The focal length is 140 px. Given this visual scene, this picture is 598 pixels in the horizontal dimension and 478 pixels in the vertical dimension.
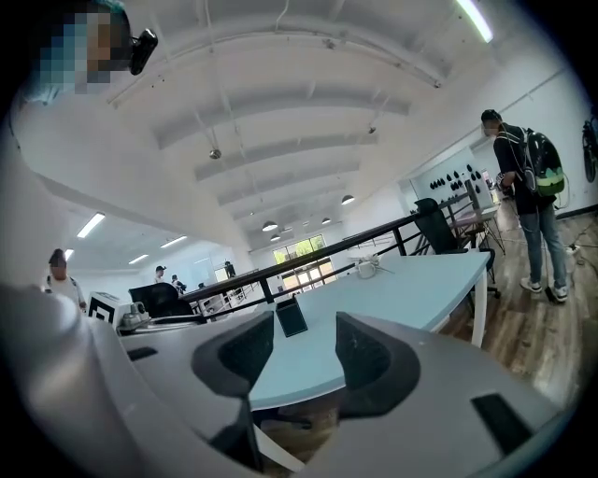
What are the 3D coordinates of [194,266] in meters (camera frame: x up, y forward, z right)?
(-0.996, 4.650, -4.122)

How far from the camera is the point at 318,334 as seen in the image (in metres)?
0.453

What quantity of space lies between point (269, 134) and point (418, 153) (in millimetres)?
4259

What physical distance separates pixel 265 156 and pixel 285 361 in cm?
414.8

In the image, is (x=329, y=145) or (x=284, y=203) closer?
(x=329, y=145)

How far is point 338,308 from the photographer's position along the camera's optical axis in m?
0.614

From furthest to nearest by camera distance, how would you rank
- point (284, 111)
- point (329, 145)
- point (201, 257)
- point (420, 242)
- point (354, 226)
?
point (354, 226) > point (201, 257) > point (329, 145) > point (420, 242) > point (284, 111)

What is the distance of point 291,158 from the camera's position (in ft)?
13.127

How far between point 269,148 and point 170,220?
2.965 metres

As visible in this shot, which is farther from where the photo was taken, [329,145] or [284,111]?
[329,145]

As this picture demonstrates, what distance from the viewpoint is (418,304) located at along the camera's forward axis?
14.97 inches

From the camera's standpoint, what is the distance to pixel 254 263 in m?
6.490

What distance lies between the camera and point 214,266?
496.9 cm

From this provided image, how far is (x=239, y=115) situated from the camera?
6.590 feet

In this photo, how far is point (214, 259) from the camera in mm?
5033

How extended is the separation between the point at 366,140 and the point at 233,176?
14.903 ft

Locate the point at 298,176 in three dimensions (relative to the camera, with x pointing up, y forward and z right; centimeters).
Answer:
(241.1, 503.5, -11.1)

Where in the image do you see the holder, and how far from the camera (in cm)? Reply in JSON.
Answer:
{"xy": [291, 316], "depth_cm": 49.6}
